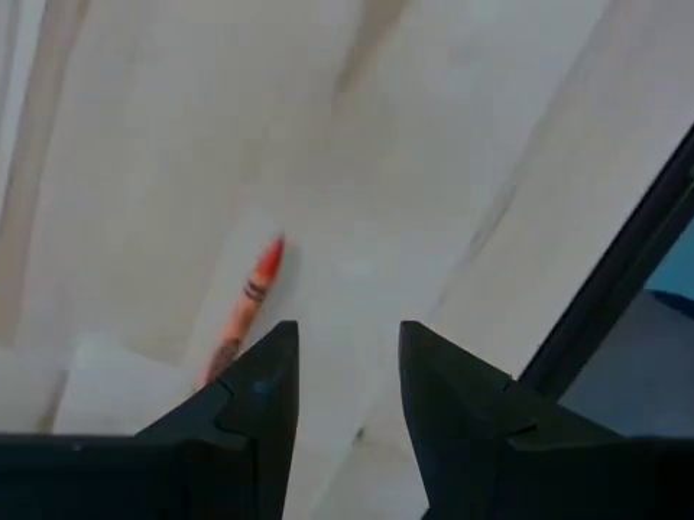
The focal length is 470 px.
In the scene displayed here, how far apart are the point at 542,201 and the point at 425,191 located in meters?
0.046

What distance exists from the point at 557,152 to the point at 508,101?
27 mm

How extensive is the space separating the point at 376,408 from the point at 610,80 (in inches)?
6.29

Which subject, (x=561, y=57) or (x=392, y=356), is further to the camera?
(x=392, y=356)

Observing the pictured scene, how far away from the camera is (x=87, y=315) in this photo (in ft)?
0.632

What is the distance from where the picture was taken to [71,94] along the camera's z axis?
163 millimetres

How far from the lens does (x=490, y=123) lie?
0.175 meters

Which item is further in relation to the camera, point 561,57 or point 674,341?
point 674,341

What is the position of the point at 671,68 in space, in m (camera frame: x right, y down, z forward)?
(0.114, -0.067, 0.173)

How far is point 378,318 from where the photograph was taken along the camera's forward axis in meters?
0.200

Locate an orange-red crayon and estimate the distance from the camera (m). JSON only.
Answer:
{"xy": [250, 295], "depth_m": 0.191}

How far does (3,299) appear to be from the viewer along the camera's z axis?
188 millimetres

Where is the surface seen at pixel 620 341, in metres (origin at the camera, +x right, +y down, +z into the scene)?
(0.120, 0.036, 0.215)

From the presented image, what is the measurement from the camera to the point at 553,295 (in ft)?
0.657

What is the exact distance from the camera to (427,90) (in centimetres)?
17.0

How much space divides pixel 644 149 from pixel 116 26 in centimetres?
19.6

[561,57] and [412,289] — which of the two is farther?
[412,289]

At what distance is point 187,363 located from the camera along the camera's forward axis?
20.3cm
